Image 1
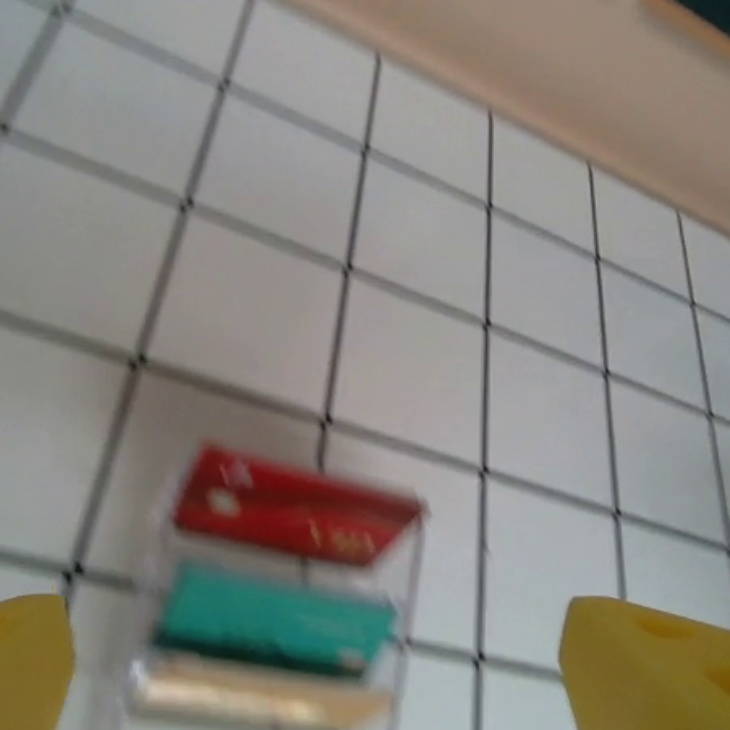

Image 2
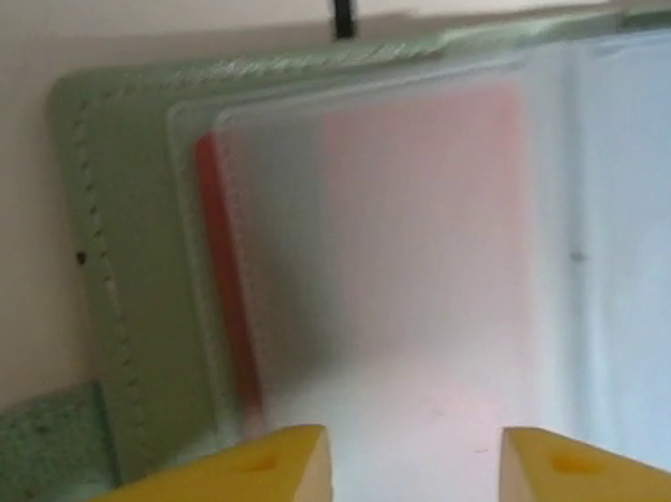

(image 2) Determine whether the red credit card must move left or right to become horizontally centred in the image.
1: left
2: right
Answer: 2: right
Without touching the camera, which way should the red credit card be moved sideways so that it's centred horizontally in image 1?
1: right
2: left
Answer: 1: right
